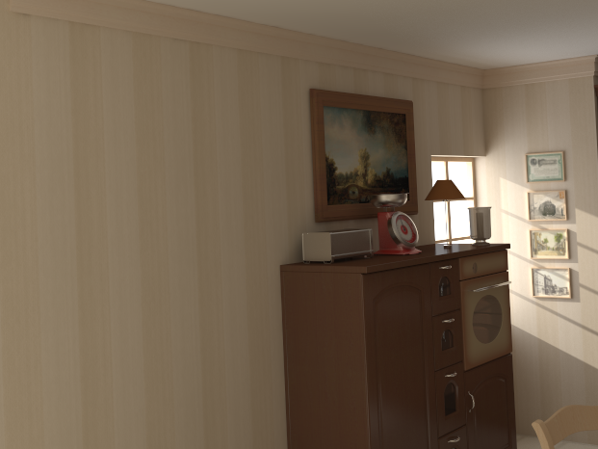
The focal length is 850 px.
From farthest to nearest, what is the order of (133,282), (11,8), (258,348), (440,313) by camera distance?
(440,313) > (258,348) > (133,282) > (11,8)

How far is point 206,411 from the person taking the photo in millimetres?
3759

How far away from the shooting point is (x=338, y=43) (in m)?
4.51

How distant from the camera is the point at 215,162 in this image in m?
3.82

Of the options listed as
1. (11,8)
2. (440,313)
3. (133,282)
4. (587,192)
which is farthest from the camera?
(587,192)

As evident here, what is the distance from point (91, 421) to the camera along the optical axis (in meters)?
3.28

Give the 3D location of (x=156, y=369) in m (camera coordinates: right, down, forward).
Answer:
(-0.58, 0.59, 3.54)

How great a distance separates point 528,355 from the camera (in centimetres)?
581

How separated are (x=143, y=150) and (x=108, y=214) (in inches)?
12.3

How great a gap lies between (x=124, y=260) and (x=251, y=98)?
3.47 ft

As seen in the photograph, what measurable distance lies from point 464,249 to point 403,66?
3.85 feet

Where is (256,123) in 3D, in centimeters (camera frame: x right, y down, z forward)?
(-20, -48, 404)

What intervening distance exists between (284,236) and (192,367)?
32.7 inches

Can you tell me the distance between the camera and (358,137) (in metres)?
4.66

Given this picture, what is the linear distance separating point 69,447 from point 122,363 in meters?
0.37

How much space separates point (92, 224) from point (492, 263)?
8.11 ft

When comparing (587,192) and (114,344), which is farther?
(587,192)

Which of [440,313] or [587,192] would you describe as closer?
[440,313]

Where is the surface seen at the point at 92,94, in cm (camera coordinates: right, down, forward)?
(-80, -50, 329)

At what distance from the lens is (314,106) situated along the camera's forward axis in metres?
4.34

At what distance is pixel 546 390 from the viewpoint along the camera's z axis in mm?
5744

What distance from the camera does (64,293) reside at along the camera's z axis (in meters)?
3.19

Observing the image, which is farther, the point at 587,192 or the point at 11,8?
the point at 587,192
